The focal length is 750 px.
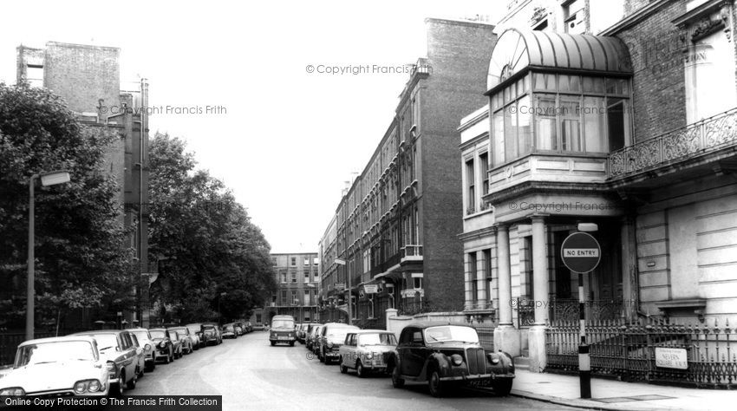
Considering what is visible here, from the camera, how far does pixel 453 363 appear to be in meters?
15.9

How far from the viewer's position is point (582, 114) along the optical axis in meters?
21.9

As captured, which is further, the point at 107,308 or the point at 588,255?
the point at 107,308

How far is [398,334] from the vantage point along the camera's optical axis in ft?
128

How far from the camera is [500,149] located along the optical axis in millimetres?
23984

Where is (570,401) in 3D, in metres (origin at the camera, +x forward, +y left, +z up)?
(14.39, -3.87, -3.75)

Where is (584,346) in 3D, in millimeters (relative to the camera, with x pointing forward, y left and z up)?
(14680, -4218, -2747)

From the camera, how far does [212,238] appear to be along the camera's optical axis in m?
56.9

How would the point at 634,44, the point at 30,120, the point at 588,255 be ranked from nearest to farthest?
the point at 588,255
the point at 634,44
the point at 30,120

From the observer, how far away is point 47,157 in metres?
26.2

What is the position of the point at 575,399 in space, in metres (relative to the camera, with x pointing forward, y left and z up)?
(14.63, -4.02, -3.77)

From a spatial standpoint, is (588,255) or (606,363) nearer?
(588,255)

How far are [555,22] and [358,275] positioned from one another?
47.1m

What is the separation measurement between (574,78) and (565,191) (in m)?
3.42

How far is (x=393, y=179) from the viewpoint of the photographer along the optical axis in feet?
164

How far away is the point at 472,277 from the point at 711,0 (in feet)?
54.1

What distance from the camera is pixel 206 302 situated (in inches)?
2864

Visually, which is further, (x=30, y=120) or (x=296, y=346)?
(x=296, y=346)

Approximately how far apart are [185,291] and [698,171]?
4697 cm

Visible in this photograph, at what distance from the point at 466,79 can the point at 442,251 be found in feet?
31.3

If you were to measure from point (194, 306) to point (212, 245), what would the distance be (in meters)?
10.5

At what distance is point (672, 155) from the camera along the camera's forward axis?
61.1 ft

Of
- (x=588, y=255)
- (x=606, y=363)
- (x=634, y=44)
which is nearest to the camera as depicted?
(x=588, y=255)
